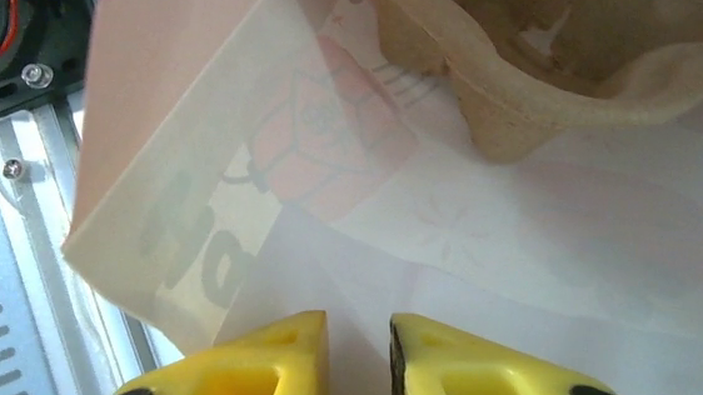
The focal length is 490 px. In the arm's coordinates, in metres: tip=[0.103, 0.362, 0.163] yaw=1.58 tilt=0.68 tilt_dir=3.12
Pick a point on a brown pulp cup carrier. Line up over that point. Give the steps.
Brown pulp cup carrier: pixel (601, 29)
Going straight down, the gripper lands at: (352, 295)
Gap right in the image ≈ 0.098 m
Gap up in the image ≈ 0.102 m
Image right, in the arm's axes = (cos(yaw), sin(yaw)) = (cos(1.58), sin(1.58)) = (-0.009, 1.000)
Image up, in the arm's axes = (-sin(yaw), cos(yaw)) = (-1.000, -0.009)
Move = gap right · image right + gap up · image up = 0.098 · (-0.009, 1.000) + 0.102 · (-1.000, -0.009) = (-0.103, 0.097) m
New position = tip + move = (0.103, 0.362) + (-0.103, 0.097) = (0.000, 0.459) m
Distance to move = √((-0.103)² + 0.097²) = 0.141 m
Lined up already (within 0.02 m)? 0.141 ≥ 0.02, so no
